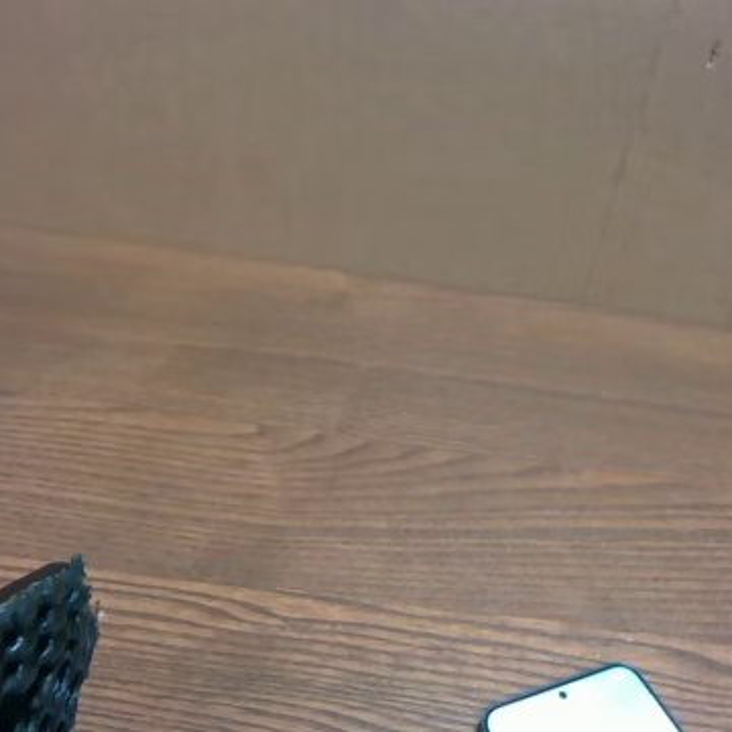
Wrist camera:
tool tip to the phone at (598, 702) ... 209 millimetres.
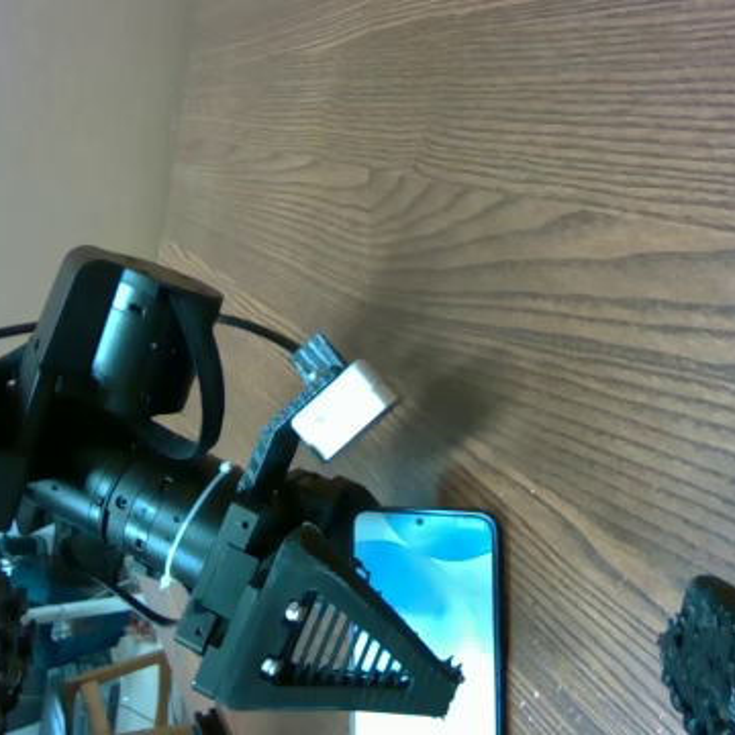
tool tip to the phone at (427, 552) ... 233 millimetres.
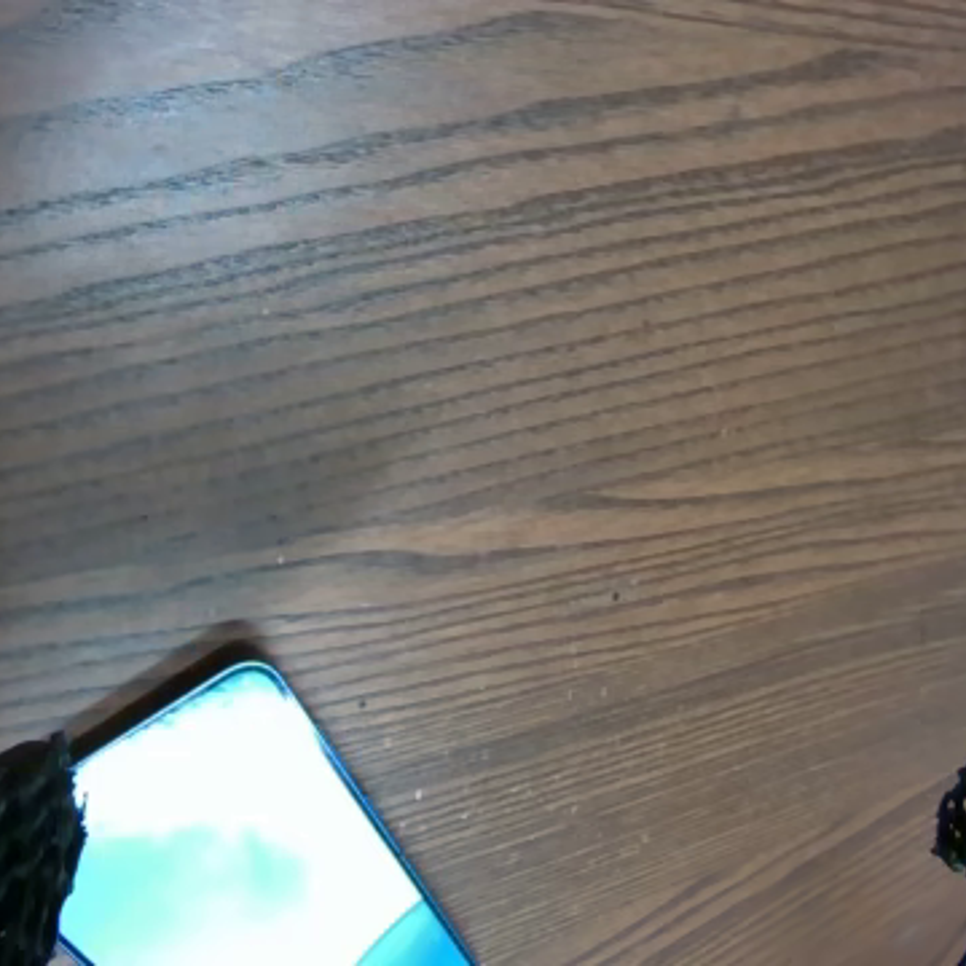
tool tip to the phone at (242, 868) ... 152 millimetres.
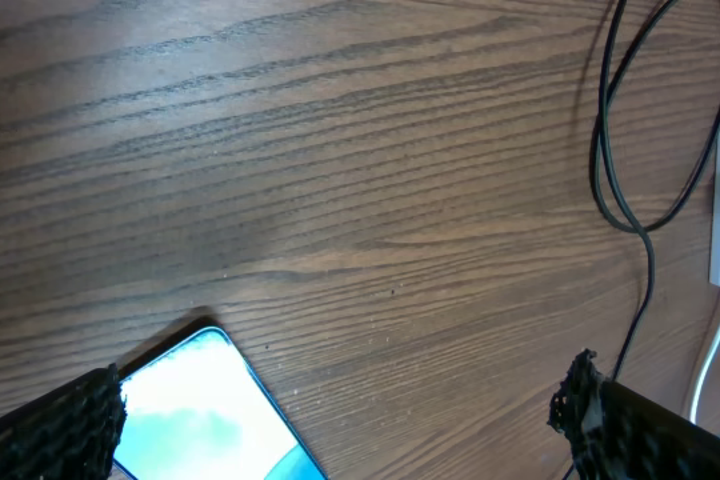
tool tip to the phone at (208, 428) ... 151 millimetres.
